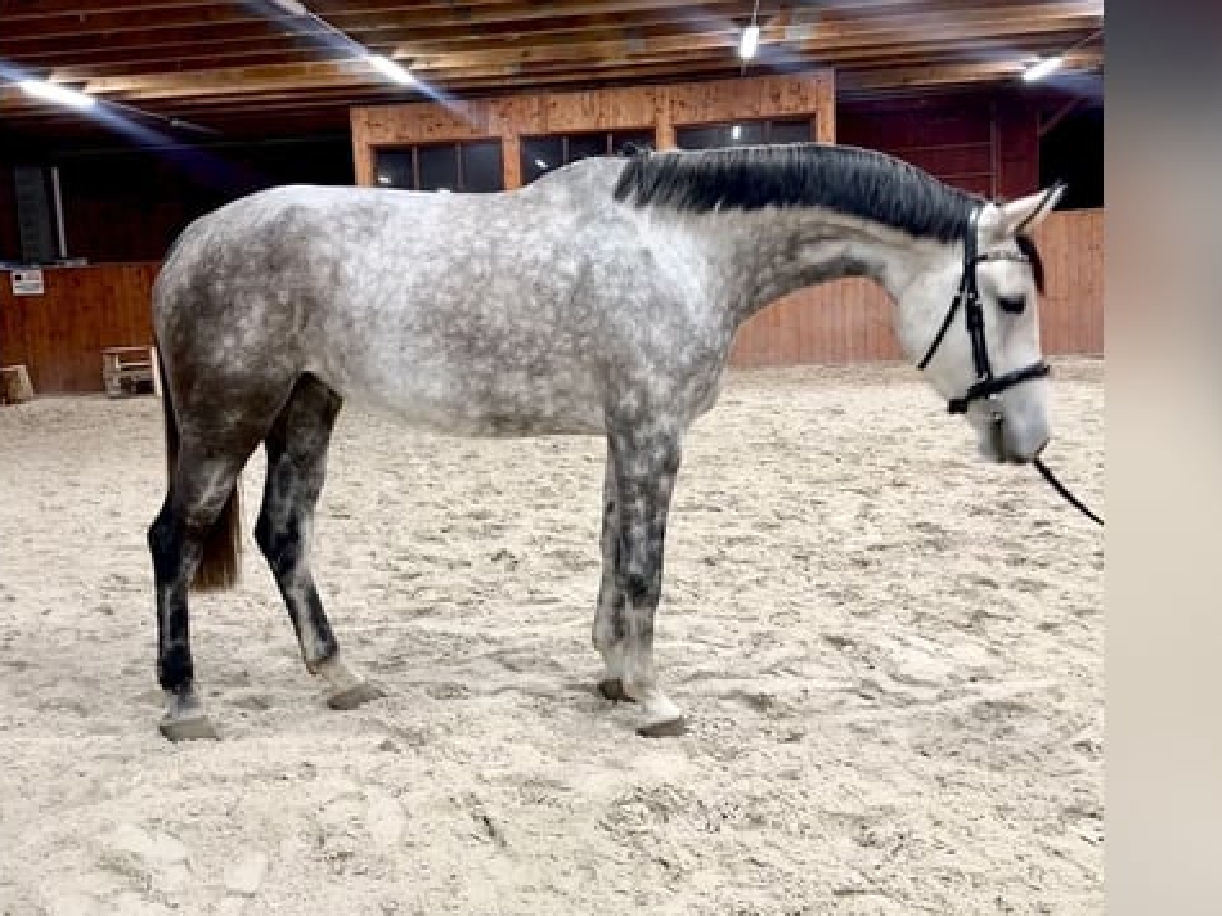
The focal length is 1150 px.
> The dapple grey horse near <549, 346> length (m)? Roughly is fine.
2.6 metres
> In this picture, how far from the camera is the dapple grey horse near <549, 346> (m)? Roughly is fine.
3.2 metres
